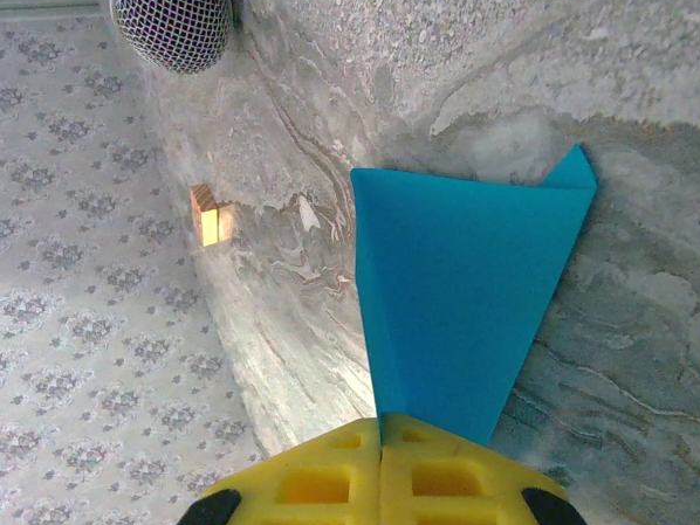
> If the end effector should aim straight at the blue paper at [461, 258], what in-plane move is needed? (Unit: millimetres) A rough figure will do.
right by 20 millimeters; up by 26 millimeters
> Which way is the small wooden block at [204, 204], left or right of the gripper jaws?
left
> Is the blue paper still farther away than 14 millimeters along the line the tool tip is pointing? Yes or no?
yes
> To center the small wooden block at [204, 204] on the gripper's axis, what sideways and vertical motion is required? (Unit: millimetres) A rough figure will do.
left by 149 millimeters; down by 48 millimeters
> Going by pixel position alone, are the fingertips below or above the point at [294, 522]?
above
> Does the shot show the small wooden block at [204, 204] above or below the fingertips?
above
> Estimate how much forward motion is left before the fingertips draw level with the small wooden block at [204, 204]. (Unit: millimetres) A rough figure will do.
~311 millimeters
